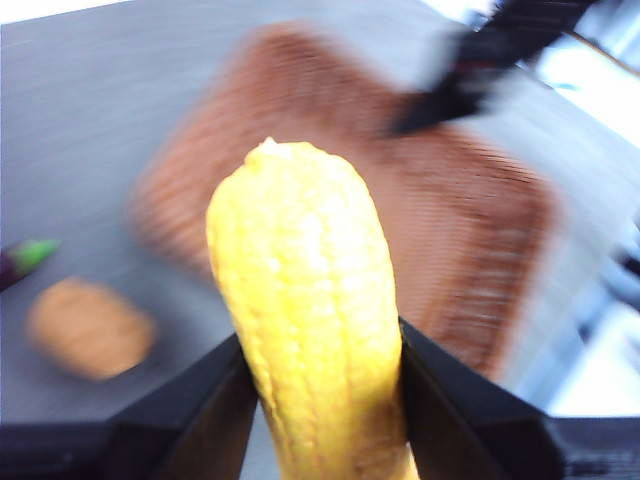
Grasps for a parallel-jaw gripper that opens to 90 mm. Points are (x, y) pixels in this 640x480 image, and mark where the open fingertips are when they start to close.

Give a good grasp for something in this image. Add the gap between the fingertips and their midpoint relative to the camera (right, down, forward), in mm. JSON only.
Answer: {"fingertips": [[55, 374], [124, 300]], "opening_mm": 76, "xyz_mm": [-191, 76, 370]}

